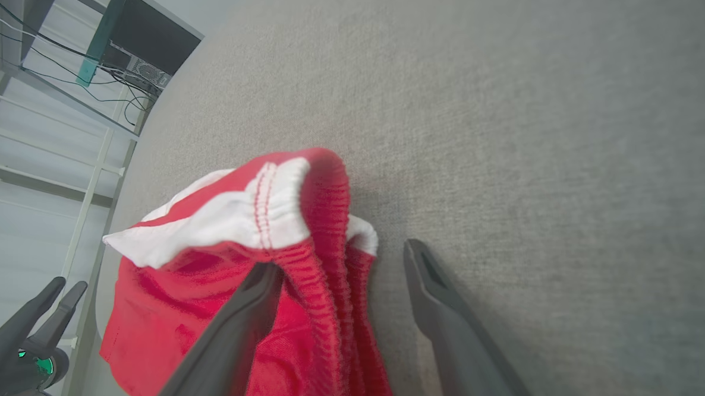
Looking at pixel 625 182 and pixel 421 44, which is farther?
pixel 421 44

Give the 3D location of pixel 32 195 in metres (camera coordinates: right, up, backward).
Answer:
(-1.888, 0.026, -1.596)

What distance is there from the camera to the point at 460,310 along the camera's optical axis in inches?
2.87

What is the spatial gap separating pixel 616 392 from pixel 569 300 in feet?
0.073

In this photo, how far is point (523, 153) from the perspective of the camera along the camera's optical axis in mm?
88

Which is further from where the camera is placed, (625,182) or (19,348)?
(19,348)

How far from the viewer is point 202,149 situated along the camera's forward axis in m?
0.251

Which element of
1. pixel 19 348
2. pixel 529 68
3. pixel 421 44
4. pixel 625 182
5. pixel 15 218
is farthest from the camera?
pixel 15 218

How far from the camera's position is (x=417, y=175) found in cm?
10.8

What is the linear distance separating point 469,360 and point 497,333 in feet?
0.081

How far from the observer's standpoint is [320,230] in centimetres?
9.6

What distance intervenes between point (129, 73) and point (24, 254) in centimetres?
131.3

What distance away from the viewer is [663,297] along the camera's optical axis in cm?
6.2

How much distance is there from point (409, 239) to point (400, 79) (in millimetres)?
68

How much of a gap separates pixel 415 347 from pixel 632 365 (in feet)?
0.179

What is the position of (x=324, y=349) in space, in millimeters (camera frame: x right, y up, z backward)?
(-9, -47, -86)

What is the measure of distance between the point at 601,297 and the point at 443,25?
107 millimetres

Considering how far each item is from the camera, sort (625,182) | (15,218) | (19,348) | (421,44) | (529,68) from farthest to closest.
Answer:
1. (15,218)
2. (19,348)
3. (421,44)
4. (529,68)
5. (625,182)

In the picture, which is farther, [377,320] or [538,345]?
[377,320]

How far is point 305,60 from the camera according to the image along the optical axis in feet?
0.594

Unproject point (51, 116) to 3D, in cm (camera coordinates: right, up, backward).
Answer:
(-177.8, 48.8, -163.9)

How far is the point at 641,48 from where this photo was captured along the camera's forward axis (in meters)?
0.077

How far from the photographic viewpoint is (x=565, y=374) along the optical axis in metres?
0.070
